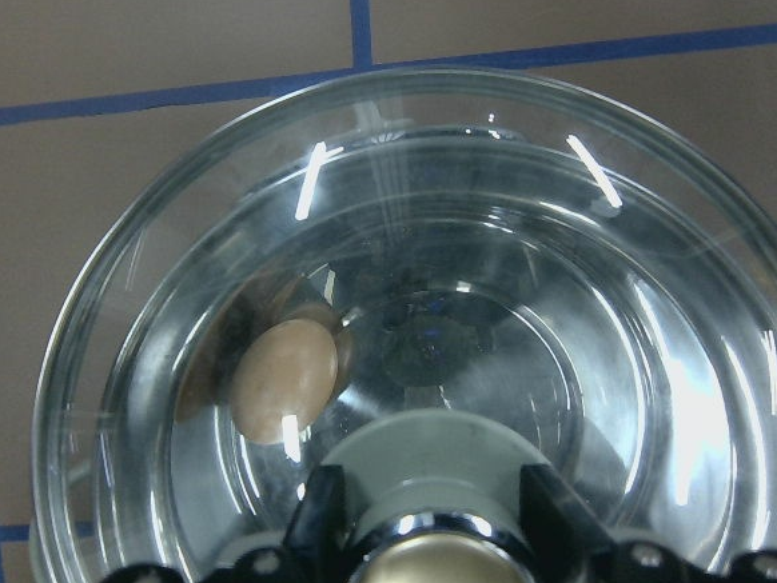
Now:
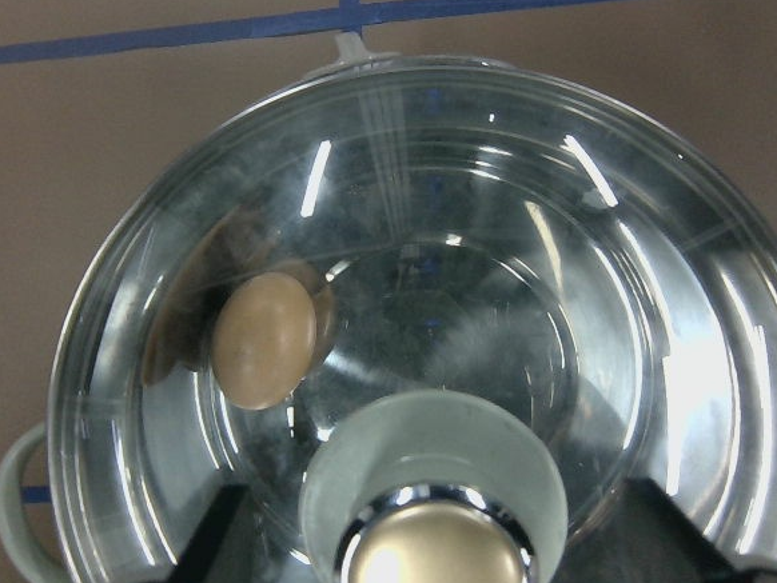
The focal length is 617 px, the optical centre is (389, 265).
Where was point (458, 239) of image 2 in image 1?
[468, 286]
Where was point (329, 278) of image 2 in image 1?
[345, 322]
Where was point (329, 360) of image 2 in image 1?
[345, 399]
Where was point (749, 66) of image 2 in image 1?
[741, 119]
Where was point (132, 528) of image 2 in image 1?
hidden
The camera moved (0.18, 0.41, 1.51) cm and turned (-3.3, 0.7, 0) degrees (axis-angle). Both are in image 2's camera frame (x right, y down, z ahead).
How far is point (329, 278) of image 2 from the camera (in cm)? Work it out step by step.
Match in image 1: (345, 322)
Lens distortion: small
Without the rotation = (345, 322) rotated by (3.3, -0.7, 0) degrees = (338, 286)
Shift in x = 338 − 329 = 9 px, too small to triangulate
Depth ≈ 27.7 cm
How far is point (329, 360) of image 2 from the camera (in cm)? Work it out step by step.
Match in image 1: (345, 399)
Lens distortion: small
Without the rotation = (345, 399) rotated by (3.3, -0.7, 0) degrees = (338, 362)
Shift in x = 338 − 329 = 9 px, too small to triangulate
Depth ≈ 28.4 cm
